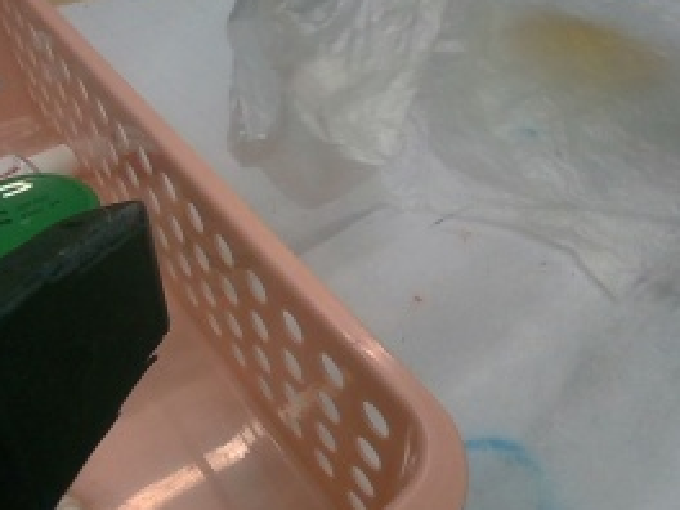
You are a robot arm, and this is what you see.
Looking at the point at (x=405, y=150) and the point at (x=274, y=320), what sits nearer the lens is the point at (x=274, y=320).
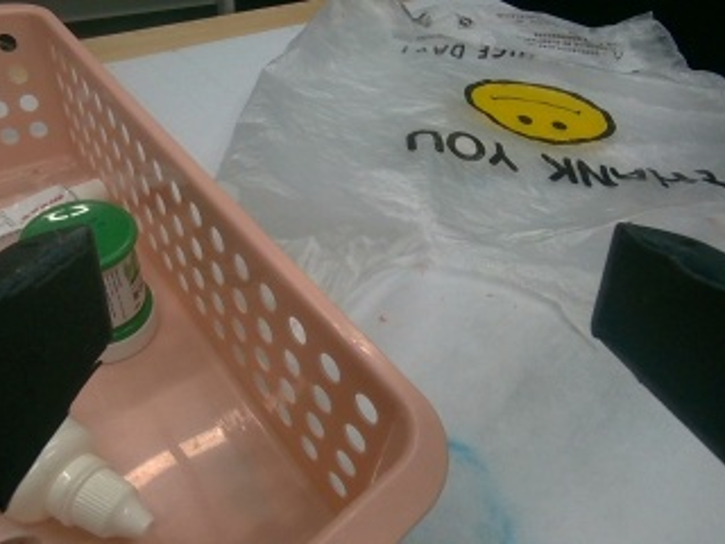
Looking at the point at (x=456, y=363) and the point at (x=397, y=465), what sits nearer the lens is the point at (x=397, y=465).
